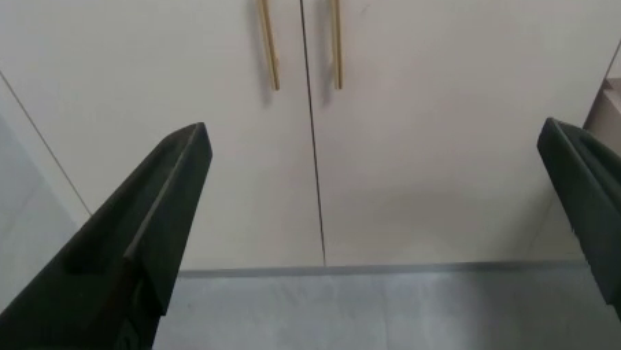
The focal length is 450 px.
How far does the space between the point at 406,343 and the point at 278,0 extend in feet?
2.35

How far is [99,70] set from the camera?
58.7 cm

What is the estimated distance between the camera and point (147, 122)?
25.58 inches

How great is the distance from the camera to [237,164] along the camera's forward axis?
709mm

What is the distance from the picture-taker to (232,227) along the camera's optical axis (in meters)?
0.82

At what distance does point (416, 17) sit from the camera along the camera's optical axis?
0.52 m

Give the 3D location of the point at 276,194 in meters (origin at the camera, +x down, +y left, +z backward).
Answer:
(0.032, 0.056, -0.760)

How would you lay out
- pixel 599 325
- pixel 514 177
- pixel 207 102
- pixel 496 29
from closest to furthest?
1. pixel 496 29
2. pixel 207 102
3. pixel 514 177
4. pixel 599 325

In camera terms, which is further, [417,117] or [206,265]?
[206,265]

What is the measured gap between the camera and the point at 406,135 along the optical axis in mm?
661

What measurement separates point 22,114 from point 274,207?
396mm

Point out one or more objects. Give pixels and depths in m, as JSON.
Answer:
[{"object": "cabinet doors", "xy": [305, 109], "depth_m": 0.628}]

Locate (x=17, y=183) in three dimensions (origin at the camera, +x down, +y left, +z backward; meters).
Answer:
(0.011, 0.427, -0.677)

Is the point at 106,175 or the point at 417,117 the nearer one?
the point at 417,117

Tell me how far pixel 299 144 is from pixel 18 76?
382 mm

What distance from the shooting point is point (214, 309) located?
998 millimetres

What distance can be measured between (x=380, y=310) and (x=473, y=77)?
1.885ft

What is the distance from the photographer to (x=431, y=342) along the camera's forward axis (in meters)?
0.91
